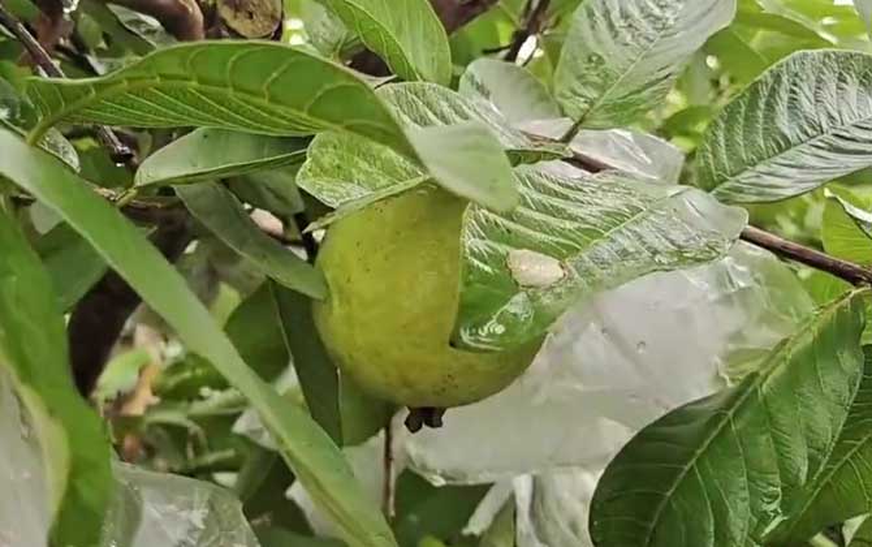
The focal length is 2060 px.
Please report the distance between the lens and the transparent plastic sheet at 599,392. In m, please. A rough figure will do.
Roughly 0.82 metres from the viewpoint.

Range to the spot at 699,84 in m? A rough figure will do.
Somewhere near 1.02 metres.

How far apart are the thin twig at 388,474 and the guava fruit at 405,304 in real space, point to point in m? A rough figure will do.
They're about 0.22 metres apart.

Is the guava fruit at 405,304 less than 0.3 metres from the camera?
No

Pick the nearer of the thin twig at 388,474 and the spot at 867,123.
The spot at 867,123, it seems.

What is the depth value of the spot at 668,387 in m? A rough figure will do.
It's about 0.81 metres away.

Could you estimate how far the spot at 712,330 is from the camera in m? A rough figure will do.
Close to 0.82 metres.

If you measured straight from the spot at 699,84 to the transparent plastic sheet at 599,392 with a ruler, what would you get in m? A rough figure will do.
Looks like 0.25 metres.

